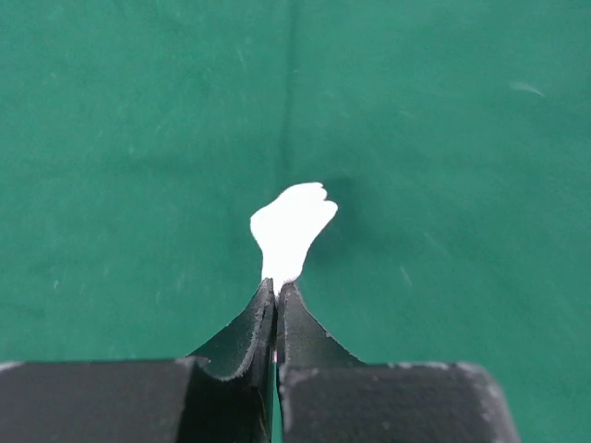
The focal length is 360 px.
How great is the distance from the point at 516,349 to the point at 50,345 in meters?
0.320

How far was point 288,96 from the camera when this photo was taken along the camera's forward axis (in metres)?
0.195

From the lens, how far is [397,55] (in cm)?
17.9

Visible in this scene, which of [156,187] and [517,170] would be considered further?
[156,187]

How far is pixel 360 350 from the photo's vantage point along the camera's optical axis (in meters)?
0.216

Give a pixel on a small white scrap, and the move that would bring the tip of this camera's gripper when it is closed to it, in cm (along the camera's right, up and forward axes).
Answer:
[291, 230], offset (0.4, 2.2, 1.3)

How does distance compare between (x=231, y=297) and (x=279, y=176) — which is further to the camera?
(x=231, y=297)

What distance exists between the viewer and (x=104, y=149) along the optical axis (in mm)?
228

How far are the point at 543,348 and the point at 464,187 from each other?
98 millimetres

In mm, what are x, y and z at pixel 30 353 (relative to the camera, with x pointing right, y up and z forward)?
(-212, -101, 278)

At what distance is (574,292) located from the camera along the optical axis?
18.3 centimetres

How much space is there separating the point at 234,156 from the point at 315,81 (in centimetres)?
6.2

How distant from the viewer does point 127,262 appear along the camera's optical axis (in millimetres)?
241

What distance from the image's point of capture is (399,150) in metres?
0.189

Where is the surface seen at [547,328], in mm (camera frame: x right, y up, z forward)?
(131, -55, 189)

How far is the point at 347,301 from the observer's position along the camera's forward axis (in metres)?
0.212

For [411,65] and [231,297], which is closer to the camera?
[411,65]

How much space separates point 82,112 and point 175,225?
93 millimetres
